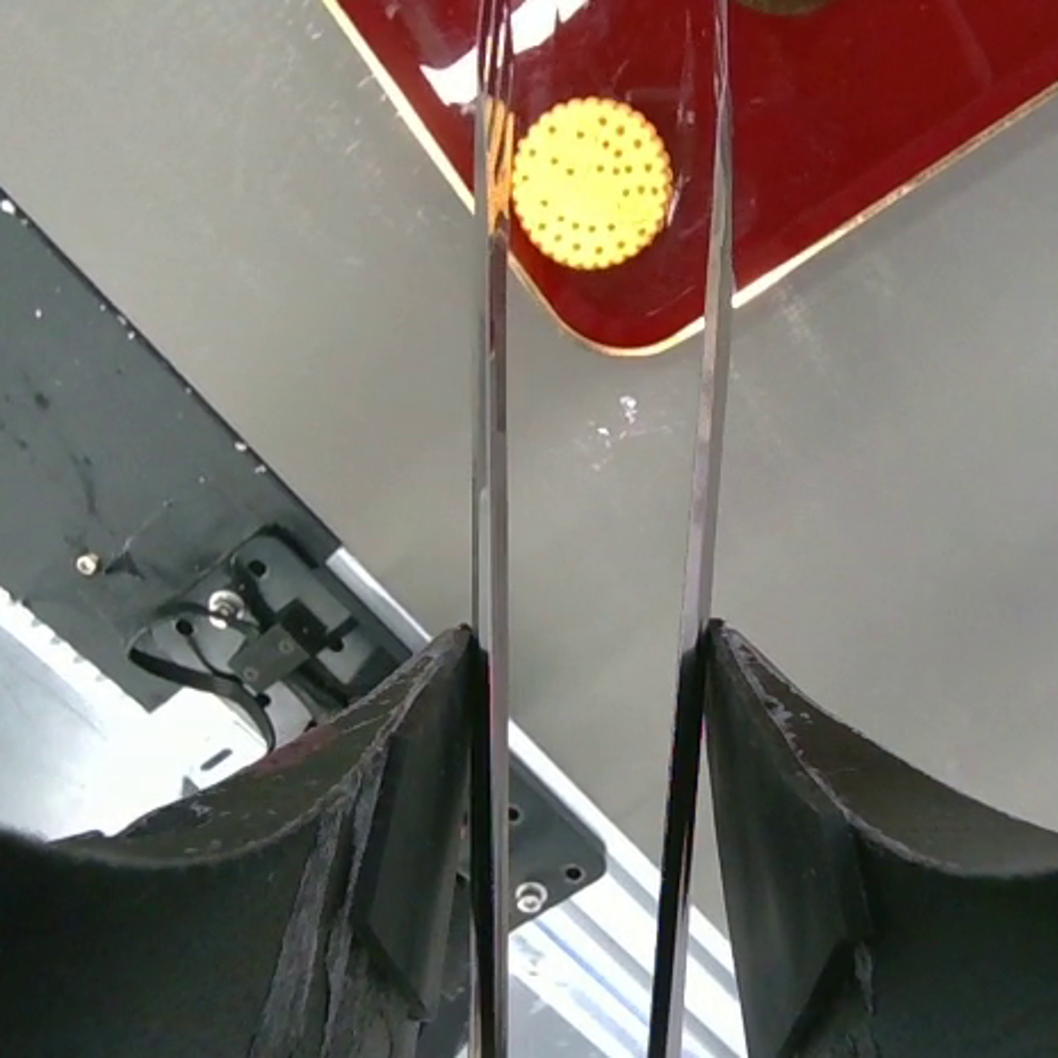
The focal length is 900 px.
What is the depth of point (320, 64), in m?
0.27
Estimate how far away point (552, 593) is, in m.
0.34
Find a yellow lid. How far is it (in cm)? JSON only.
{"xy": [591, 167], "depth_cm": 26.3}
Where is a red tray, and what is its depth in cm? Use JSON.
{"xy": [869, 76], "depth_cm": 26.0}
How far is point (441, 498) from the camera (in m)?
0.32
